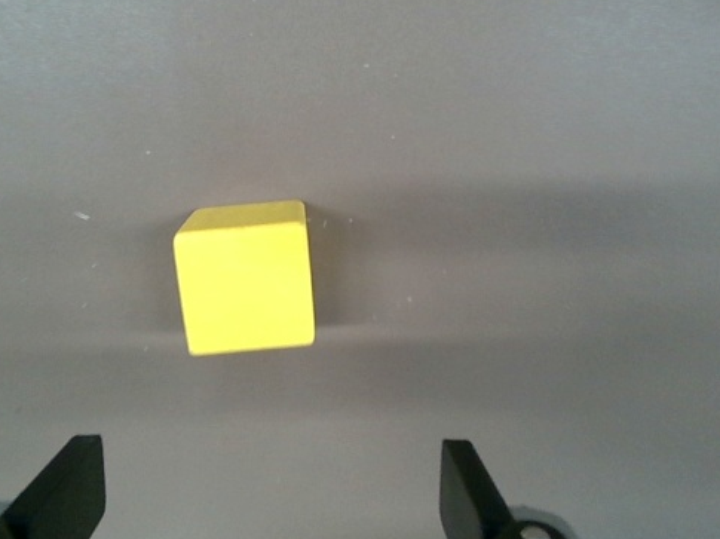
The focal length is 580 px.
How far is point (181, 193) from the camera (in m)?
0.256
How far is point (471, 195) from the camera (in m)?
0.257
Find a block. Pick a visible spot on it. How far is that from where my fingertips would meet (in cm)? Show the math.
Where the fingertips would meet: at (277, 453), depth ≈ 16.4 cm
Block: at (245, 278), depth ≈ 21.7 cm
Ahead = object depth - fingertip depth = 21.7 - 16.4 = 5.3 cm
Right of the fingertips ≈ -1.5 cm
Down from the fingertips ≈ -4.7 cm
Straight-line distance = sqrt(ahead^2 + right^2 + down^2) = sqrt(5.3^2 + (-1.5)^2 + (-4.7)^2) = 7.2 cm
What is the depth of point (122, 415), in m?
0.284
